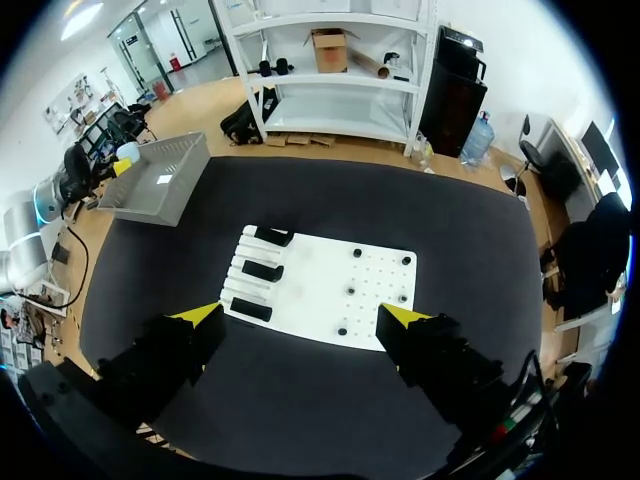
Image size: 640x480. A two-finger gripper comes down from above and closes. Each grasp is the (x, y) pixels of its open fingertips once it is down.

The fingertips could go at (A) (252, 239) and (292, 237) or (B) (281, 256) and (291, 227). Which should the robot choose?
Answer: B

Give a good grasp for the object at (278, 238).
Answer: [[272, 251], [280, 228]]

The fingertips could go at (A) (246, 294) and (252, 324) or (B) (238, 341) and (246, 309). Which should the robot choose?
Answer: A

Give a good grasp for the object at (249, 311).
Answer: [[252, 324], [259, 297]]

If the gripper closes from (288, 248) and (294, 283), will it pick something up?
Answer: No

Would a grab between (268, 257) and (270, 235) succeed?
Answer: No

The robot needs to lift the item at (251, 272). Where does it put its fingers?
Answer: [[261, 286], [269, 261]]

